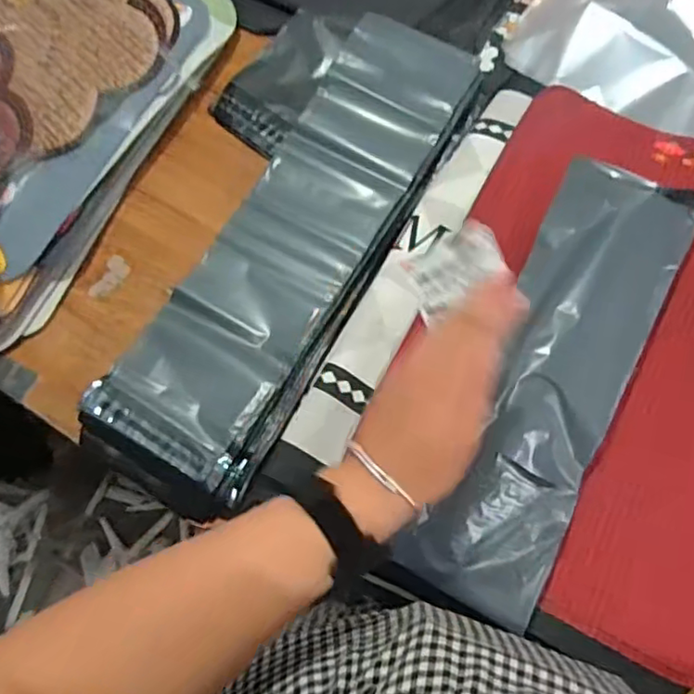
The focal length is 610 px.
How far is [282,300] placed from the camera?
0.70 meters

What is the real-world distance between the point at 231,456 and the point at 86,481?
4.060ft

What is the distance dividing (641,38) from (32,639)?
959mm

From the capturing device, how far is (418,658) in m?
0.40

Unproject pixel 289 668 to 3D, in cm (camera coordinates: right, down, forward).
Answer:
(-4.0, 22.4, 43.5)

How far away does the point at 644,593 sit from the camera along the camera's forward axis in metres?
0.55

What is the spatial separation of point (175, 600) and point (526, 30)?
0.81 meters

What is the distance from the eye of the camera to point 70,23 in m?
0.78

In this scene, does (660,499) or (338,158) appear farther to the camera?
(338,158)

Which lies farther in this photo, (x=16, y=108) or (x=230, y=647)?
(x=16, y=108)

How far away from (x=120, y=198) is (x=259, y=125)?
0.668 feet

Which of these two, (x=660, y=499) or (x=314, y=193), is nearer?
(x=660, y=499)

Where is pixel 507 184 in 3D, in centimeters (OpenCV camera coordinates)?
(17.9, -18.3, 67.1)

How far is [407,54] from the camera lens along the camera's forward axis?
0.77m

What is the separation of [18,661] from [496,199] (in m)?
0.58

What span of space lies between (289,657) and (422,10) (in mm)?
816

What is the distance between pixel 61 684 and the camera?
332 mm

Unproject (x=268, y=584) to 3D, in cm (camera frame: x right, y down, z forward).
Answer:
(-4.8, 14.4, 37.9)

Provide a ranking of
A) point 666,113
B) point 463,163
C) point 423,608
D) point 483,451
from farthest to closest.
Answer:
point 666,113 → point 463,163 → point 483,451 → point 423,608

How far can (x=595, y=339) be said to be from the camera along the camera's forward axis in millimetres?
572

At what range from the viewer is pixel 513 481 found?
54.7 cm

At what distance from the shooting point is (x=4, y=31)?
0.77 meters

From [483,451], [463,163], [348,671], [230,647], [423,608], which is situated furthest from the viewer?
[463,163]
